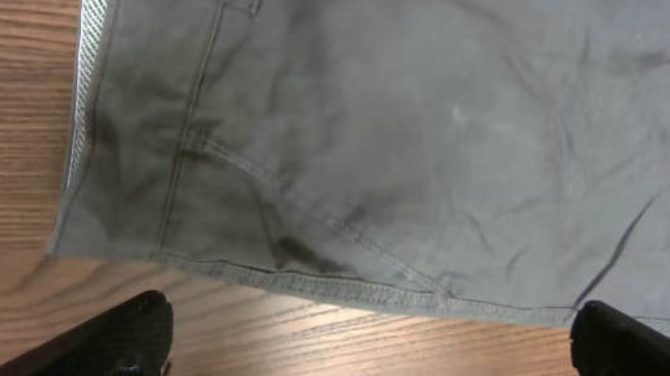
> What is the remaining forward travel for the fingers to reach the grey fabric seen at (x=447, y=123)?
Approximately 12.8 cm.
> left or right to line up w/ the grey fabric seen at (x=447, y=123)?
Easy: right.
